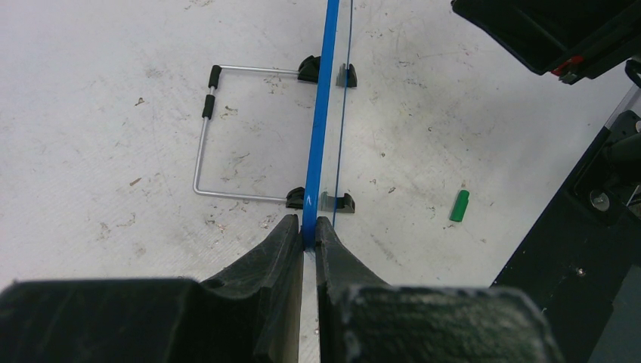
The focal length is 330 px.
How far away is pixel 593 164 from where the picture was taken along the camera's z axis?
0.446 meters

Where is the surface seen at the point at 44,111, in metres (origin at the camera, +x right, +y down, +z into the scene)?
(-0.284, -0.076, 0.334)

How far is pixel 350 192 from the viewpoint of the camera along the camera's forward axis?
0.373m

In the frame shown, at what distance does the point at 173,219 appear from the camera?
1.073 feet

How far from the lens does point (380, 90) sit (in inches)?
16.64

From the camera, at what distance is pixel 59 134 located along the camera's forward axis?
33.0 centimetres

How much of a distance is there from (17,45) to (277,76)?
0.915ft

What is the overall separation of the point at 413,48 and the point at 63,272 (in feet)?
1.582

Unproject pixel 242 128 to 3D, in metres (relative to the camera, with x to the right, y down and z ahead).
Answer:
(-0.087, -0.065, 0.370)

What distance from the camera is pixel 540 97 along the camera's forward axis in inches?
18.68

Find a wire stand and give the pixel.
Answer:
(203, 128)

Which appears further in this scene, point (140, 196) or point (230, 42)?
point (230, 42)

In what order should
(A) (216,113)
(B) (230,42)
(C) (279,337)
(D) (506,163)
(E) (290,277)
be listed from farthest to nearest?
(D) (506,163), (B) (230,42), (A) (216,113), (E) (290,277), (C) (279,337)

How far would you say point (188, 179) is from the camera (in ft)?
1.121

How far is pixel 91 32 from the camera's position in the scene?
0.369 m

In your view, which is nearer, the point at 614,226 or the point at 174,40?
the point at 174,40

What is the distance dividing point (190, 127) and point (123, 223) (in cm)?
12.0

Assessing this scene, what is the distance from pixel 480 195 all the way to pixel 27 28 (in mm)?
556
